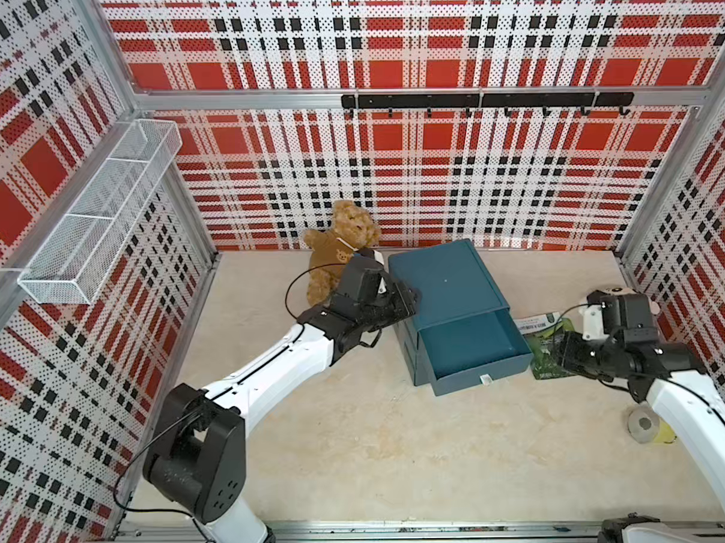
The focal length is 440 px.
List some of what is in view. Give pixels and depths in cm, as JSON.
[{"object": "teal drawer cabinet", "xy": [463, 327], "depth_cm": 81.1}, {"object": "brown teddy bear", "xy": [353, 228], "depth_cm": 111.7}]
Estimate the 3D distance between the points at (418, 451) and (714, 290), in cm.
71.3
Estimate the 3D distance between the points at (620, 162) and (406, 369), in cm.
71.7
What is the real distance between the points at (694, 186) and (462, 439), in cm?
77.4
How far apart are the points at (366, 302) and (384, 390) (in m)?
0.35
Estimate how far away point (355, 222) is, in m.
1.13
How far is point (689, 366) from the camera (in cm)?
54.6
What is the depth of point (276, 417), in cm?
93.0
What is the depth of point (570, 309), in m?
0.69
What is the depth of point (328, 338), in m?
0.60
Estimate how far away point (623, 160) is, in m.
1.06
